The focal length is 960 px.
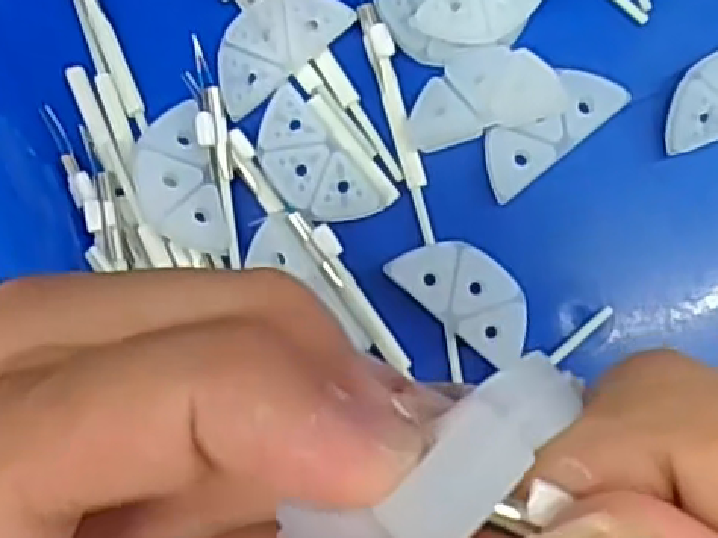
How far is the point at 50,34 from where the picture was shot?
25.0cm

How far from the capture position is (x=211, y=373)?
97 mm

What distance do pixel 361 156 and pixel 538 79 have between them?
0.155 feet

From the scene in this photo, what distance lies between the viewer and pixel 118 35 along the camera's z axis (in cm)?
25.0

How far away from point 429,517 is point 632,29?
6.94 inches

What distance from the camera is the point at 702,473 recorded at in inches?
4.13

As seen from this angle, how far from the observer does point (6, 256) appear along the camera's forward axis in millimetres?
227

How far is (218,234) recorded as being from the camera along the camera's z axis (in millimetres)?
241

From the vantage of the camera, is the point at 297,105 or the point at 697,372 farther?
the point at 297,105

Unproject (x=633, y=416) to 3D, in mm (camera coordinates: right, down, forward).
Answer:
(31, 17, 109)

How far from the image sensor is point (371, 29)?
241 mm

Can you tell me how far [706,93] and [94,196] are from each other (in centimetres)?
15.3

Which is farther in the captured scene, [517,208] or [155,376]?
[517,208]

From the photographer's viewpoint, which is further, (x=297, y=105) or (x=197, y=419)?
(x=297, y=105)

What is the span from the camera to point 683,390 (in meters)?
0.111

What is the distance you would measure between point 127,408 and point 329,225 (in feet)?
0.477

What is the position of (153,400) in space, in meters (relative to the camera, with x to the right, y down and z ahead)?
(-0.021, 0.013, 0.097)

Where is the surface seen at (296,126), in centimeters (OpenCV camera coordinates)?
(-1.6, -3.6, 24.3)

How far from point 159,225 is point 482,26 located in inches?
3.66

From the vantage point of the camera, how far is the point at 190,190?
9.44 inches

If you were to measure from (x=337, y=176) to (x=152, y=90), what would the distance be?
0.177 ft
